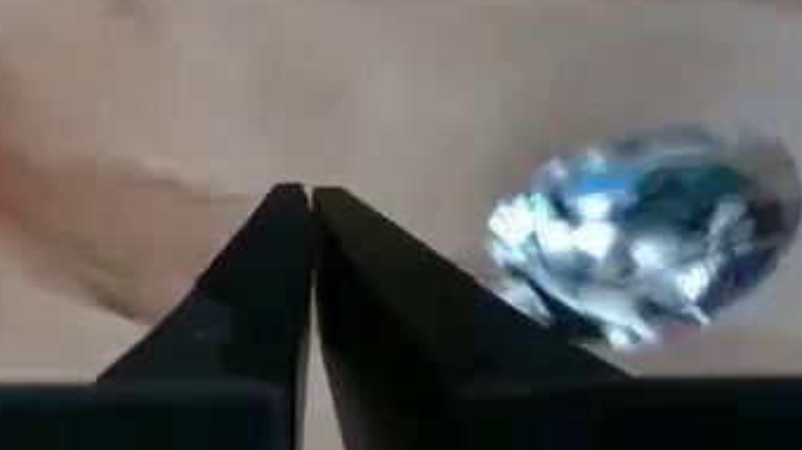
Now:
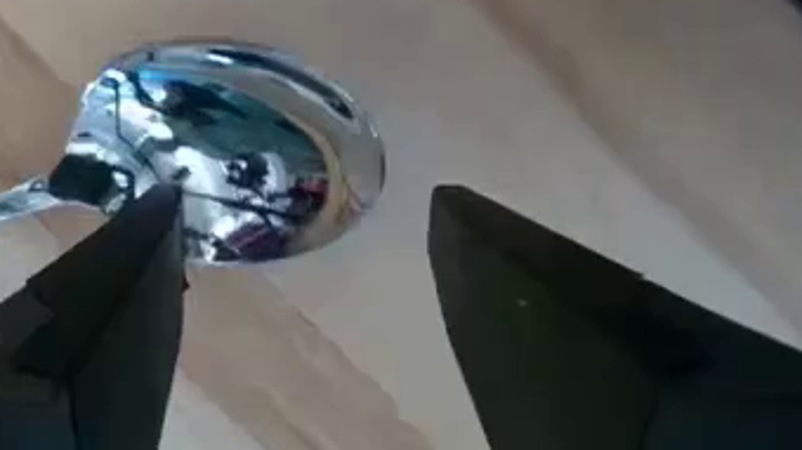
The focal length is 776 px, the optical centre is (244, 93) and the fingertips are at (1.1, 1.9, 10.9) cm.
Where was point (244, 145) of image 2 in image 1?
[692, 206]
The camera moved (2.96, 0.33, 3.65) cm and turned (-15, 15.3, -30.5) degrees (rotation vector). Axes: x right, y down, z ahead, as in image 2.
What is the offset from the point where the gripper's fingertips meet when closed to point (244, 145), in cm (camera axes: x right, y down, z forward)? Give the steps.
Match in image 1: (692, 206)
Lens distortion: small
With the camera's turn undone = (692, 206) rotated by (15, -15.3, 30.5) degrees = (394, 144)
Disparity in x = 394 − 244 = 150 px
Pixels from centre = 394 − 244 = 150 px
Depth = (focal length × move right − pixels from centre × move ahead) / disparity = (776 × 2.96 − 150 × 3.65) / 150 = (2296.96 − 547.5) / 150 = 1749.46 / 150 = 11.7 cm
Right of the camera = (x − centre x) × depth / focal length = (244 − 244) × 11.7 / 776 = 0.0 cm
Down from the camera = (y − centre y) × depth / focal length = (145 − 93) × 11.7 / 776 = 0.8 cm
Offset = (right, down, depth) − fingertips = (0.0, 0.8, 11.7) − (1.1, 1.9, 10.9) = (-1.1, -1.1, 0.8) cm
Between the fingers? maybe
